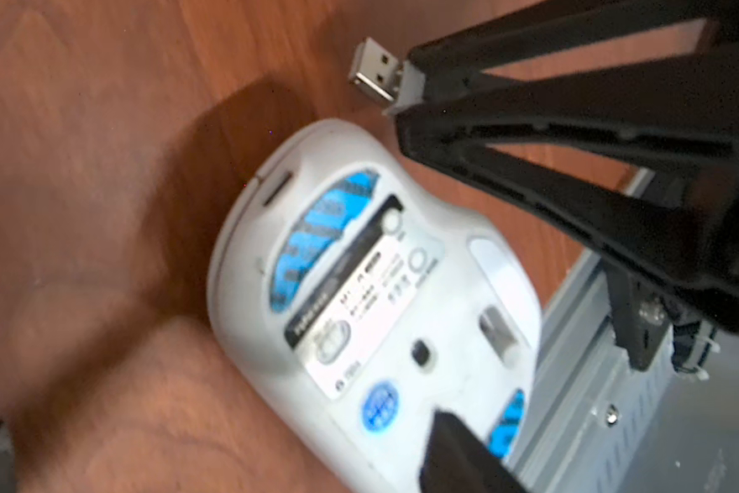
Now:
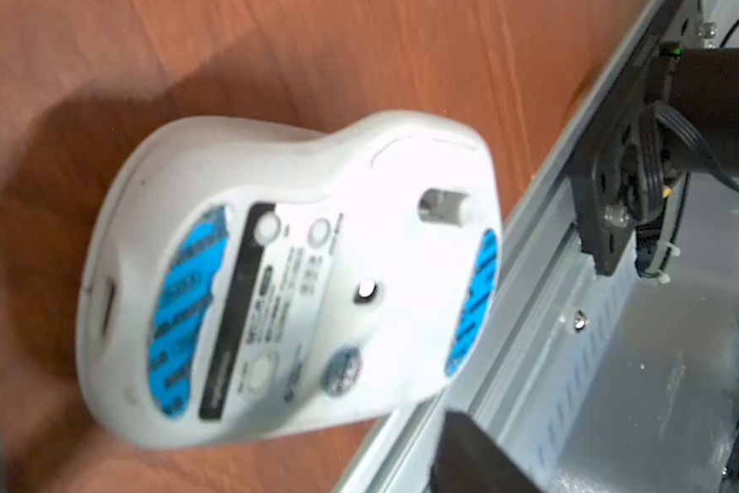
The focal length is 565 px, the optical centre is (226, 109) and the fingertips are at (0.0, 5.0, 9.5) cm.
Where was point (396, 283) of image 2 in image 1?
[446, 364]
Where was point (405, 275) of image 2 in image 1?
[455, 361]
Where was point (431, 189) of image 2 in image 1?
[492, 307]
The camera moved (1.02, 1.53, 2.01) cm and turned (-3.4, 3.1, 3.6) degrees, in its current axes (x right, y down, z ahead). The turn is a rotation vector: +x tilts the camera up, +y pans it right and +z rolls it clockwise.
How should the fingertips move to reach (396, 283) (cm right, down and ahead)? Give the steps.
Match in image 1: (446, 364)
Lens distortion: small, but non-square pixels can throw off triangulation
Estimated depth ≈ 11.0 cm
Right of the camera ≈ 3.3 cm
Down from the camera ≈ 3.2 cm
Offset = (right, down, depth) - fingertips = (3.3, 3.2, 11.0) - (0.0, 5.0, 9.5) = (3.3, -1.8, 1.5) cm
Would closing now pinch that exact spot? no
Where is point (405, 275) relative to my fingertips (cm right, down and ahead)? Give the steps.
Match in image 1: (455, 361)
Lens distortion: small, but non-square pixels can throw off triangulation
Estimated depth ≈ 11.1 cm
Right of the camera ≈ 3.5 cm
Down from the camera ≈ 3.0 cm
Offset = (right, down, depth) - fingertips = (3.5, 3.0, 11.1) - (0.0, 5.0, 9.5) = (3.5, -2.0, 1.6) cm
Would closing now pinch that exact spot? no
